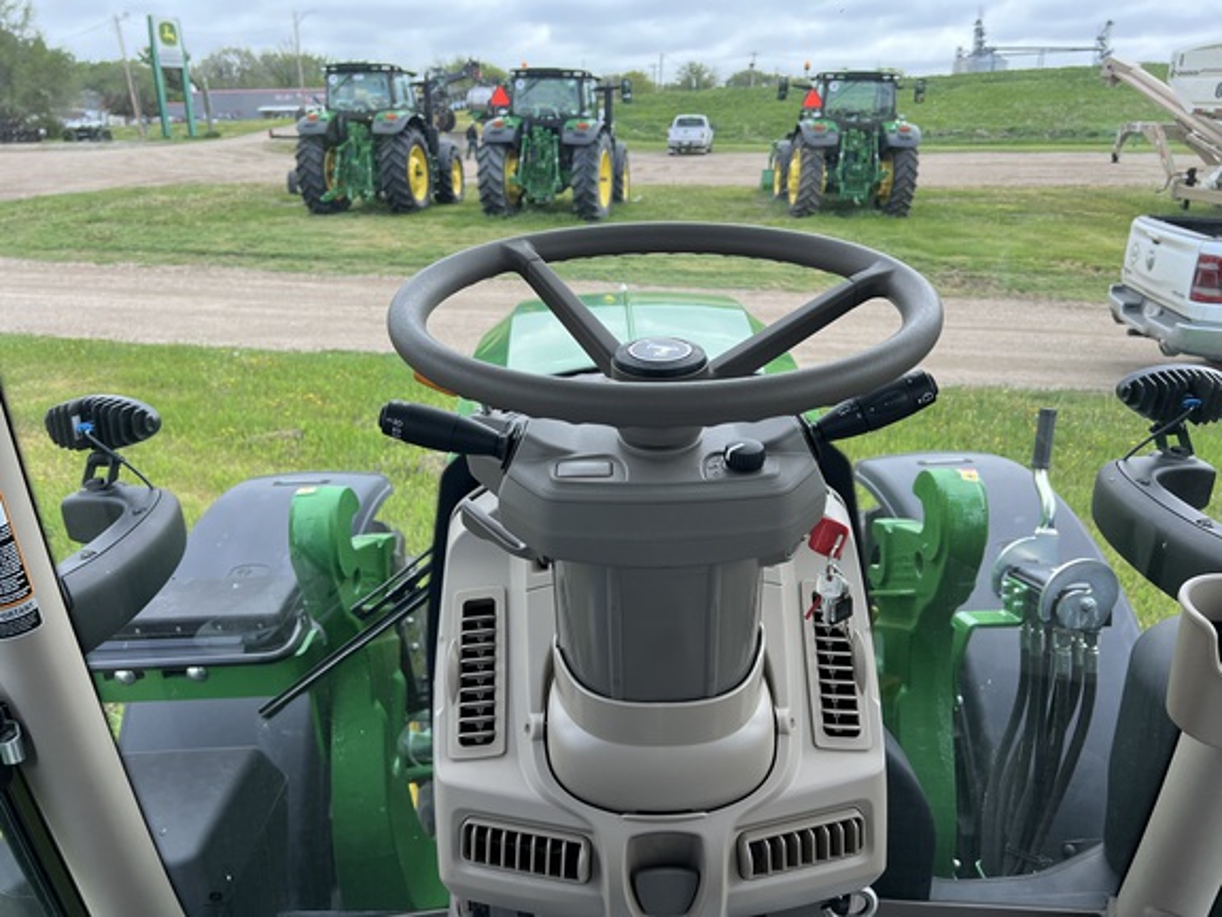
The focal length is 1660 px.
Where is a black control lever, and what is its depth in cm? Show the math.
Location: (442, 429)
Edges: (378, 414), (508, 446)
Span in pixels = √((508 − 378)² + (446 − 414)²) = 134 px
Actual span ≈ 9.8 cm
Distance = focal length × actual span / span in pixels = 1660 × 9.8 / 134 = 121.4 cm
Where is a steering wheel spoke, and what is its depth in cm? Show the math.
Location: (800, 323)
Edges: (713, 376), (889, 270)
Span in pixels = √((889 − 713)² + (376 − 270)²) = 205 px
Actual span ≈ 16.0 cm
Distance = focal length × actual span / span in pixels = 1660 × 16.0 / 205 = 129.6 cm
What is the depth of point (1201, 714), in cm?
133.8
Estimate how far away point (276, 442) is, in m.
1.887
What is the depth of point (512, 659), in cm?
142.6
